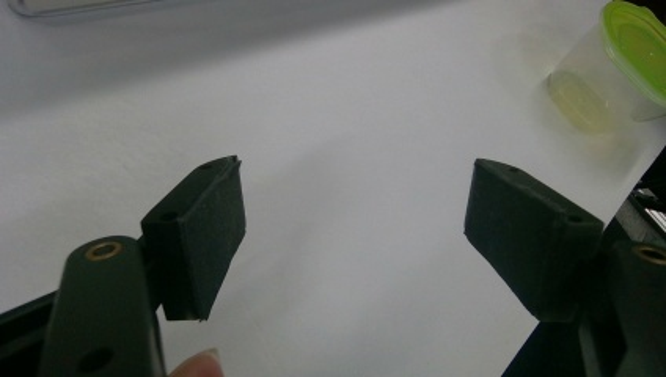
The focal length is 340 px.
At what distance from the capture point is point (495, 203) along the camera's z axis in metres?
0.095

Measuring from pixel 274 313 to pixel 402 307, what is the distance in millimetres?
64

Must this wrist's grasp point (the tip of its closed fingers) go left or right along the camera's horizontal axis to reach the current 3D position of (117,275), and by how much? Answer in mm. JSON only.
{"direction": "left", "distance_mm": 45}

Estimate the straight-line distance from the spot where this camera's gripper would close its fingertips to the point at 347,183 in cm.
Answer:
8.0

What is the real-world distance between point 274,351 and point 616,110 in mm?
302

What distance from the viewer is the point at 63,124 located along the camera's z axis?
0.486 ft

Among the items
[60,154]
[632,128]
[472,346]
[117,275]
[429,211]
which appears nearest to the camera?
[117,275]

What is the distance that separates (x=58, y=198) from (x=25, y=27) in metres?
0.090

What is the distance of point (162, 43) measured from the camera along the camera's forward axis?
0.600ft

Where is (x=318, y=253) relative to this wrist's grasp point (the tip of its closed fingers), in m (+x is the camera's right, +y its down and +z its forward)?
(-0.012, 0.036, 0.057)

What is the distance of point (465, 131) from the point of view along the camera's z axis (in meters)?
0.241

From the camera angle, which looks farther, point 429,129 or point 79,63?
point 429,129

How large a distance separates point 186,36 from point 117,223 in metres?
0.112

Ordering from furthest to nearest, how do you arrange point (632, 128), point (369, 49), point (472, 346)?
point (632, 128) > point (369, 49) > point (472, 346)

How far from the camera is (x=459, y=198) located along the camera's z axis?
8.36 inches

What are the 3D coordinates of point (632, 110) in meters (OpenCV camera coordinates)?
(0.224, -0.059, 0.254)

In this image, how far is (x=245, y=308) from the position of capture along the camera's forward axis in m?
0.143

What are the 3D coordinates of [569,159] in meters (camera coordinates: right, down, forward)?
(0.189, -0.024, 0.271)

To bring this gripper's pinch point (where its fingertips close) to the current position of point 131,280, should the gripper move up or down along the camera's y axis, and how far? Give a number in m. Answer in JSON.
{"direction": "down", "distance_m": 0.022}

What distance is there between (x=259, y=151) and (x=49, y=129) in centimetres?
9.0

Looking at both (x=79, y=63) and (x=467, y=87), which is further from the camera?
(x=467, y=87)

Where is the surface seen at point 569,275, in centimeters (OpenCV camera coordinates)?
(5.3, 1.9, 7.5)

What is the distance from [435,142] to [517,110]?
0.099 metres

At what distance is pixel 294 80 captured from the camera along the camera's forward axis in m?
0.205

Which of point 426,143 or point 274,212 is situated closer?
point 274,212

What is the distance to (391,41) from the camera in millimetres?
253

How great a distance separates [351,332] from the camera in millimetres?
155
